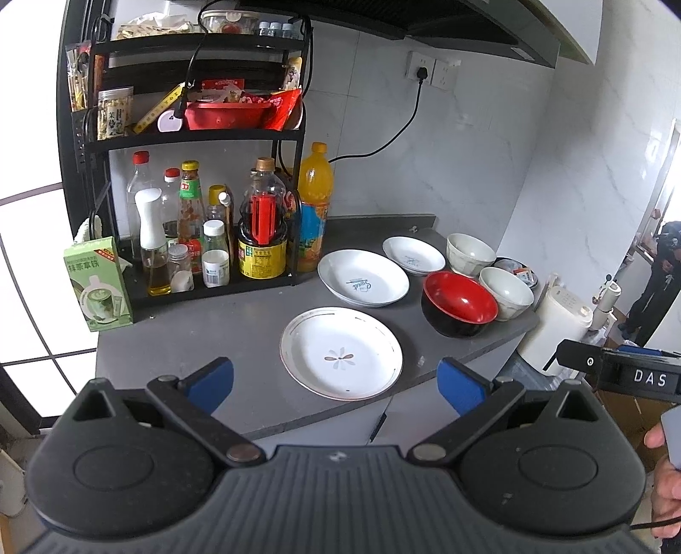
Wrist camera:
Measured from the camera, the farther of the spot at pixel <247, 192> and the spot at pixel <537, 295> is the spot at pixel <537, 295>.
In camera coordinates, the spot at pixel <542, 174> has a depth of 117.2cm.
The distance of the spot at pixel <339, 347> from the spot at pixel <240, 353> is about 17.6cm.
As for the spot at pixel <365, 273> and the spot at pixel <205, 355>, the farther away is the spot at pixel <365, 273>.
As the crow flies, the spot at pixel <537, 295> to the spot at pixel <205, 355> is 135.8cm.
